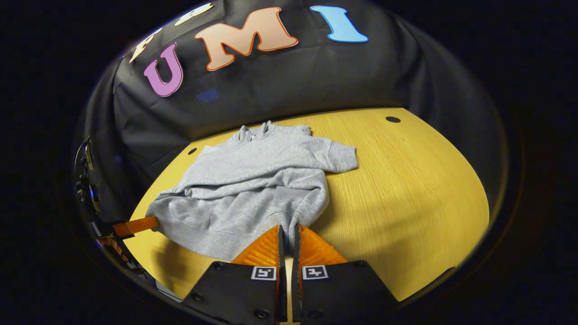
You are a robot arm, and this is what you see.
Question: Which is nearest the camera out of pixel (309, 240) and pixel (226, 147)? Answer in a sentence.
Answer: Between pixel (309, 240) and pixel (226, 147), the one that comes first in depth is pixel (309, 240).

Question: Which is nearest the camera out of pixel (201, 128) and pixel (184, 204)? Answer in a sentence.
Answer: Between pixel (201, 128) and pixel (184, 204), the one that comes first in depth is pixel (184, 204).

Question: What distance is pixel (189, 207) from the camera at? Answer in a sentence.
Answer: Pixel (189, 207) lies at roughly 24.8 centimeters from the camera.

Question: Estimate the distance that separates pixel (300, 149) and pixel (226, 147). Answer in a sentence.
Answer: Between pixel (300, 149) and pixel (226, 147), the distance is 26.1 centimeters.

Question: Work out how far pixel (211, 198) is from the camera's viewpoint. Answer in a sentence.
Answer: Measured from the camera, pixel (211, 198) is 26.3 centimeters away.

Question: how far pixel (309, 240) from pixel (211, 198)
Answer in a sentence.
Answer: A string stretched from pixel (309, 240) to pixel (211, 198) would measure 23.6 centimeters.

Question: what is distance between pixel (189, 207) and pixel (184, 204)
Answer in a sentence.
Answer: The estimated distance from pixel (184, 204) to pixel (189, 207) is 2.0 centimeters.

